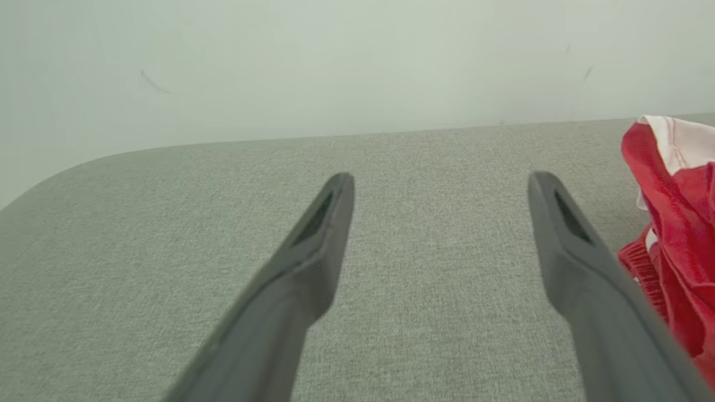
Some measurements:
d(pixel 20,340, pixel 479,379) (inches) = 9
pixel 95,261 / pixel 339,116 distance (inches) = 13
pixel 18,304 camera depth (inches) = 11
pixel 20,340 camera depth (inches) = 10
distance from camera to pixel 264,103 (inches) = 22
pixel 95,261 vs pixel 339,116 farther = pixel 339,116
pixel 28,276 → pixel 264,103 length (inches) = 12
